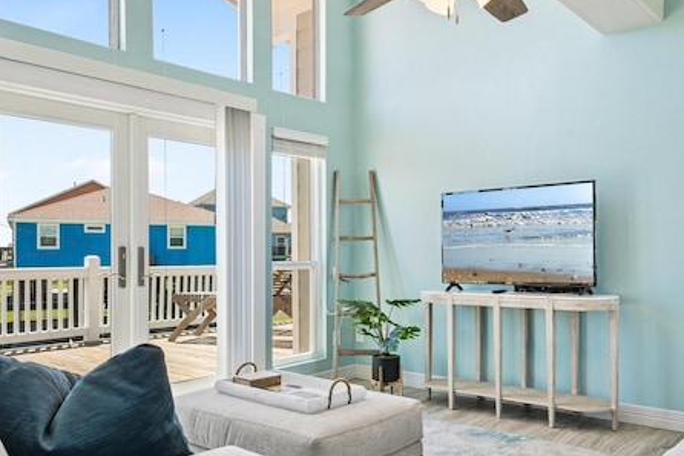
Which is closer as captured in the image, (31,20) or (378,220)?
(31,20)

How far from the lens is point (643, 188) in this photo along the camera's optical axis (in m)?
3.81

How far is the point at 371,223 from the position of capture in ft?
17.4

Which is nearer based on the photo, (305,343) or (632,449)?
(632,449)

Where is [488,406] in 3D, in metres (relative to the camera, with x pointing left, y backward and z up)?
(-1.09, -4.31, -1.32)

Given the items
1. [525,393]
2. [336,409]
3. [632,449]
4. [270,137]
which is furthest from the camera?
[270,137]

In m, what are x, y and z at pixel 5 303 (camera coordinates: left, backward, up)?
(1.98, -3.57, -0.45)

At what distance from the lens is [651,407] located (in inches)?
146

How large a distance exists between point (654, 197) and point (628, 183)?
191 mm

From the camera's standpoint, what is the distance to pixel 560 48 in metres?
4.21

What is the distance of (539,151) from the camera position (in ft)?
14.1

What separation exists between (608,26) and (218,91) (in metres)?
2.70

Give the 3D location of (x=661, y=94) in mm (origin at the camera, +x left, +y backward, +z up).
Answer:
(-2045, -3760, 851)

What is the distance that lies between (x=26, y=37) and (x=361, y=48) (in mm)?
2875

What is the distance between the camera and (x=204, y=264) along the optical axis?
4476mm

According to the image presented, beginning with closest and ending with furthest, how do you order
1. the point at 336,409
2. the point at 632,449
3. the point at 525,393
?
the point at 336,409
the point at 632,449
the point at 525,393

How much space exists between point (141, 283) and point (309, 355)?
1693 millimetres

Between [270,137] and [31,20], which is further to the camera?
[270,137]

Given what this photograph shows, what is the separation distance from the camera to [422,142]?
16.4 ft

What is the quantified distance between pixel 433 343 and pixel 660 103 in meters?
2.41

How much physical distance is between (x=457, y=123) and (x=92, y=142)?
2.69m

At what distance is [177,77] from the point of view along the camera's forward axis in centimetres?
423

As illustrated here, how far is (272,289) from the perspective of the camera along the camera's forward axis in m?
4.80
